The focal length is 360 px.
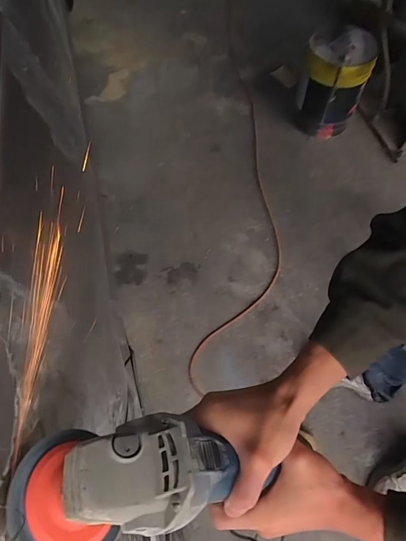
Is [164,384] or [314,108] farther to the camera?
[314,108]

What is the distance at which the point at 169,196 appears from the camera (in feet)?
4.774

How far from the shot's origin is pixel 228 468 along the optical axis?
0.286m

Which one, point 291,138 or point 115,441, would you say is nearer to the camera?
point 115,441

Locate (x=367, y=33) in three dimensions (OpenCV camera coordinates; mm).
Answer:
(666, -958, 1448)

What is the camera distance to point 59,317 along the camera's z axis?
399 mm

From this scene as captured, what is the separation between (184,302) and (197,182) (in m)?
0.529

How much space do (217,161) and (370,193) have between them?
653mm

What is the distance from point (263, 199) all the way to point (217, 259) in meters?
0.377

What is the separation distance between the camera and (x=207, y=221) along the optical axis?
4.707ft

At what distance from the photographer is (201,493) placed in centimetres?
25.6

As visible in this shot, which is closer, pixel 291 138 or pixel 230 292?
pixel 230 292

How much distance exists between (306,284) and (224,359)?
40.2 cm

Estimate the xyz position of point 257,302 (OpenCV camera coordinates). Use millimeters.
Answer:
(193, 112, 1272)

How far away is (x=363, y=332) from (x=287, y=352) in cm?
86.6

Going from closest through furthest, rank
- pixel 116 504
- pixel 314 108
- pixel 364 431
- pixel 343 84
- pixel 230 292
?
1. pixel 116 504
2. pixel 364 431
3. pixel 230 292
4. pixel 343 84
5. pixel 314 108

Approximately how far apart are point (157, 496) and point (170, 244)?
115.9 cm

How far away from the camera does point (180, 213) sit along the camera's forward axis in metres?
1.438

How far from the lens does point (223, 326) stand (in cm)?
122.4

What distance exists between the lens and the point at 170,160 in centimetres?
146.5

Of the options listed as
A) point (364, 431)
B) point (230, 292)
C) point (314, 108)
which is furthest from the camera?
point (314, 108)

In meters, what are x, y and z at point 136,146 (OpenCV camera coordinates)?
(-0.316, -0.593, 1.710)

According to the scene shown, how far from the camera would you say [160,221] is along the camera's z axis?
4.656ft
